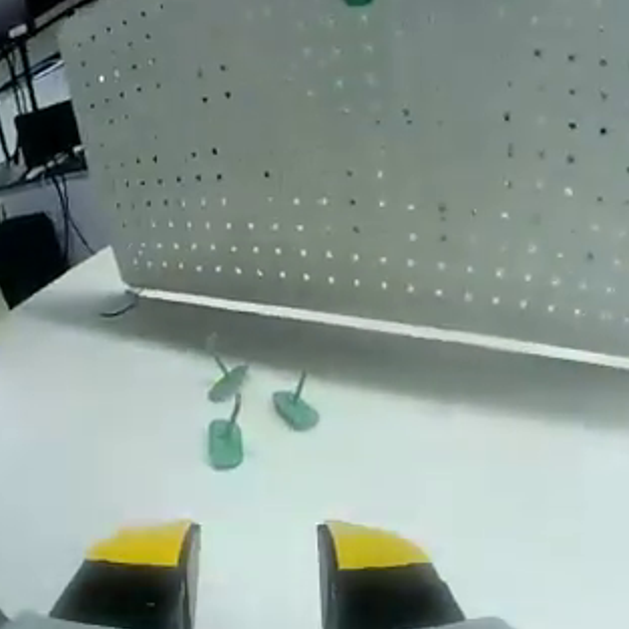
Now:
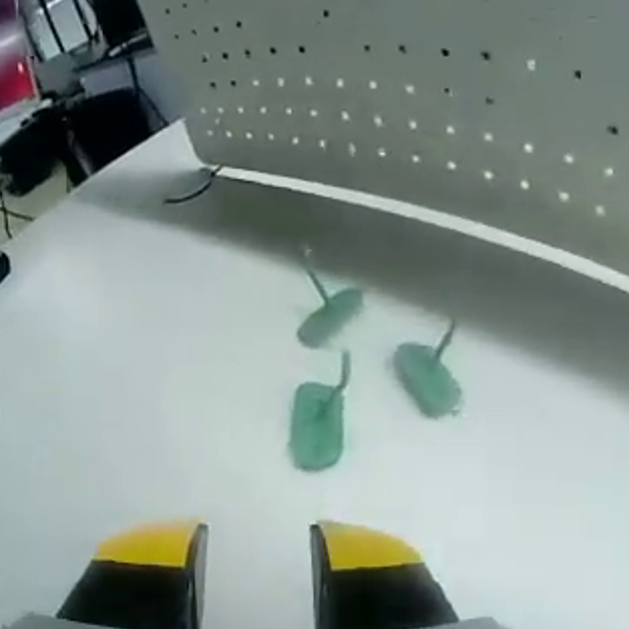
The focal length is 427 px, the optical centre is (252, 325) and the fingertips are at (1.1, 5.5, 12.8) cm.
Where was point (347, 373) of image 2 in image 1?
[238, 409]
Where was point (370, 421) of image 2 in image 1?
[259, 438]
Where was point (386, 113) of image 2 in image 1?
[288, 245]
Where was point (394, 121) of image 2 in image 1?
[293, 251]
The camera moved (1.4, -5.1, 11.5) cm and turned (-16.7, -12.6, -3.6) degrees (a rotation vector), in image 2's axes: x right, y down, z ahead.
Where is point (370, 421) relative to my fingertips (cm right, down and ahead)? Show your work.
Match in image 1: (259, 438)
Lens distortion: small
Corrected for the turn = (259, 438) rotated by (16.7, 12.6, 3.6) degrees = (350, 315)
Parallax in y = 315 - 421 = -106 px
Pixels from centre = 315 - 325 = -10 px
Depth = (focal length · move down - pixels from centre · move ahead) / parallax = (427 · (-5.1) - (-10) · 11.5) / (-106) = (-2177.7 - (-115)) / (-106) = -2062.7 / (-106) = 19.5 cm
Right of the camera ≈ 5.6 cm
Down from the camera ≈ 4.6 cm
Offset = (right, down, depth) - fingertips = (5.6, 4.6, 19.5) - (1.1, 5.5, 12.8) = (4.5, -0.9, 6.7) cm
Would closing now pinch that exact spot? no
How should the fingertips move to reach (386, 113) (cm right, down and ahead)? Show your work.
Match in image 1: (288, 245)
Lens distortion: too large to triangulate
Depth ≈ 24.4 cm
Right of the camera ≈ 8.8 cm
Down from the camera ≈ -13.8 cm
Offset = (right, down, depth) - fingertips = (8.8, -13.8, 24.4) - (1.1, 5.5, 12.8) = (7.7, -19.3, 11.6) cm
Would closing now pinch that exact spot? no
